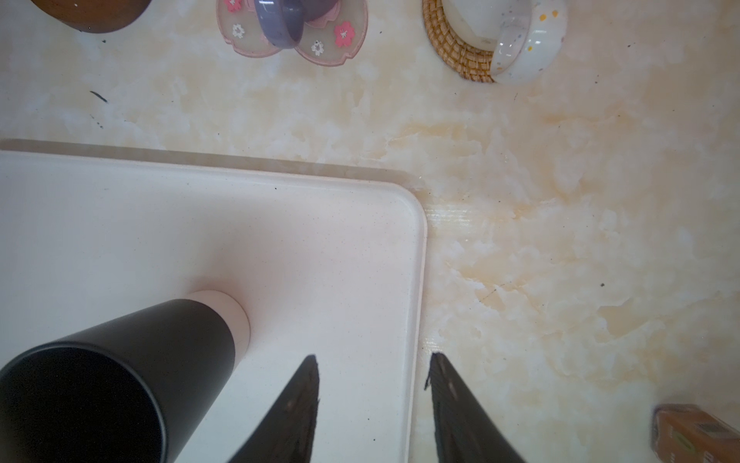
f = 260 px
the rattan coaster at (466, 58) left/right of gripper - right
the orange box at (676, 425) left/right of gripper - right
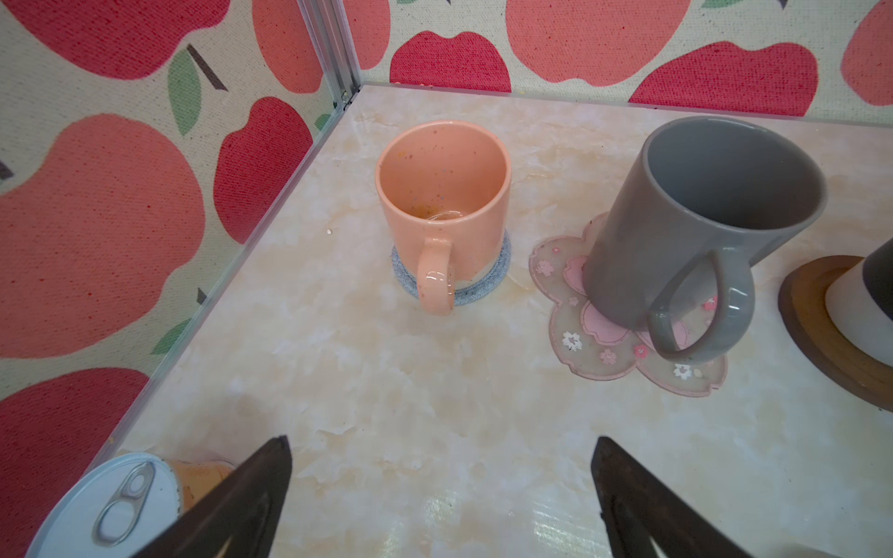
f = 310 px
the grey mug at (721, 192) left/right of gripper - right
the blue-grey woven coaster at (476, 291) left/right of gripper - right
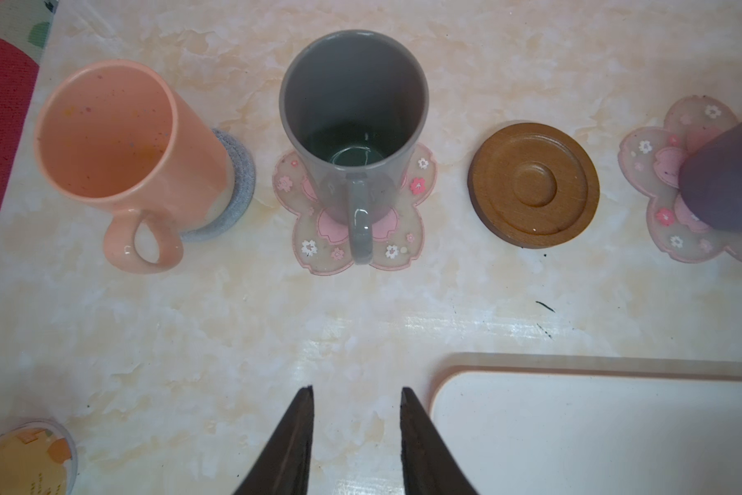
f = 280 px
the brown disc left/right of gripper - right
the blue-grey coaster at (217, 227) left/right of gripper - left
